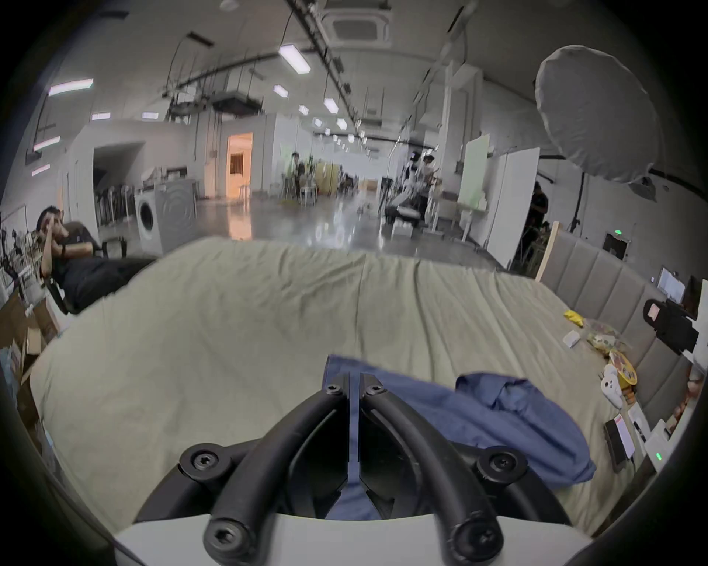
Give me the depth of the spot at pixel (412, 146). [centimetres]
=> ~584.2 cm
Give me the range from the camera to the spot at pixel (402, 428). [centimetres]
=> ~6.4 cm
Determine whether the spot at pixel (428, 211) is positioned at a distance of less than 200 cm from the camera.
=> No
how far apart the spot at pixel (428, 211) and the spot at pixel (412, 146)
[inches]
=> ~131.0 in
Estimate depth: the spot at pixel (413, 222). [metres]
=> ~3.820 m
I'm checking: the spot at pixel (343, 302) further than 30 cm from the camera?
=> Yes
